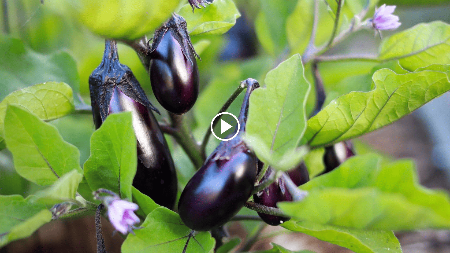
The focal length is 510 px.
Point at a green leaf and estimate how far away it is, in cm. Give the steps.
Position in the image: (279, 110)
Endpoints: (266, 161), (294, 55)
Size in pixels = √((294 - 266)² + (161 - 55)²) = 110 px
Actual size ≈ 7.2 cm
Depth = focal length × actual size / size in pixels = 510 × 7.2 / 110 = 33.4 cm
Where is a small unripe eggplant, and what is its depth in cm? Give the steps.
Position in the image: (146, 126)
Endpoints: (106, 40), (172, 207)
Size in pixels = √((172 - 106)² + (207 - 40)²) = 180 px
Actual size ≈ 13.1 cm
Depth = focal length × actual size / size in pixels = 510 × 13.1 / 180 = 37.1 cm
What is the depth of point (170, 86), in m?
0.348
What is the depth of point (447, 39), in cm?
43.1
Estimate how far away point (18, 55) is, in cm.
48.3
